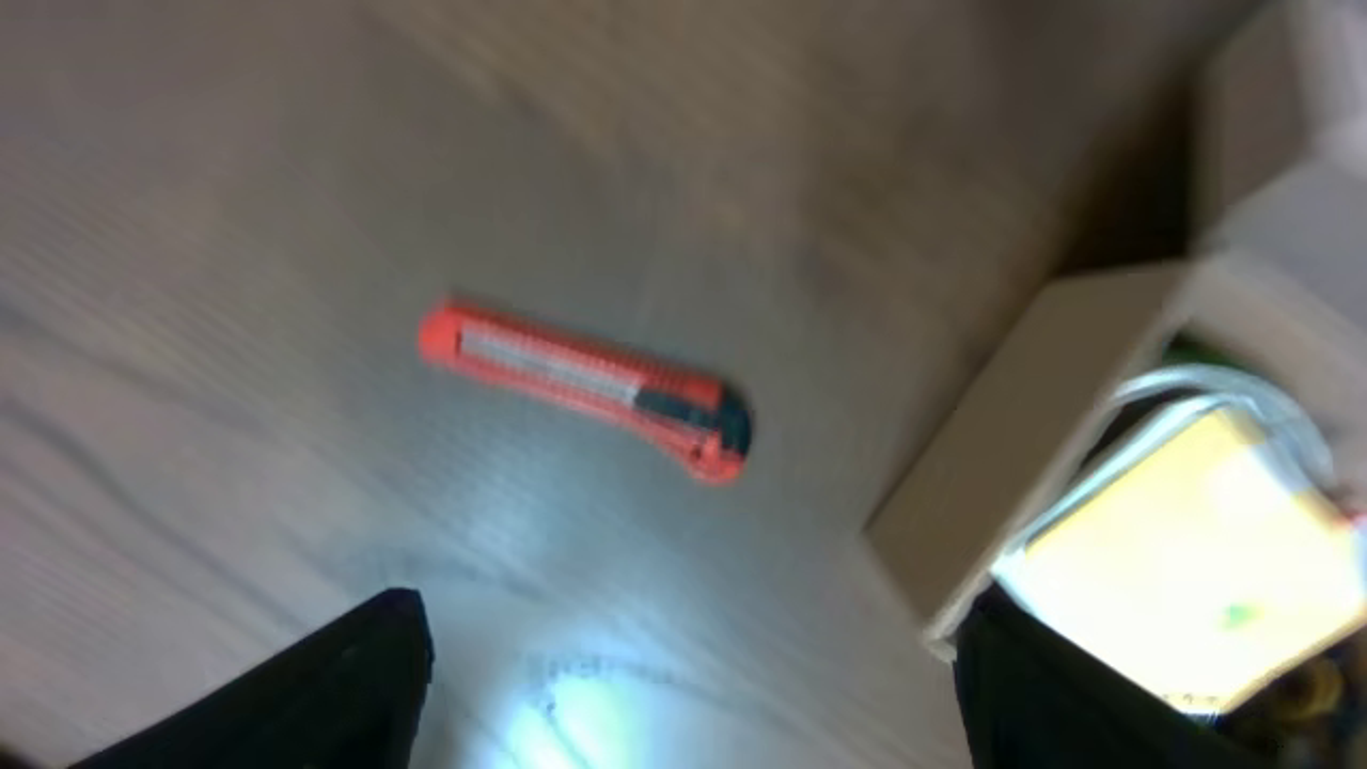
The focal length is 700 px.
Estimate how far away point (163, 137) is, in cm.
29.1
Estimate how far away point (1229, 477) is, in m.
0.197
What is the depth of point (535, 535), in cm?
30.0
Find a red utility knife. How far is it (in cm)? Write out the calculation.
Location: (676, 404)
Edge pixels: (435, 310), (749, 446)
Apparent span = √((749 − 435)² + (446 − 310)²) = 342 px
Actual span ≈ 14.3 cm
Depth = focal length × actual span ÷ apparent span = 700 × 14.3 ÷ 342 = 29.3 cm
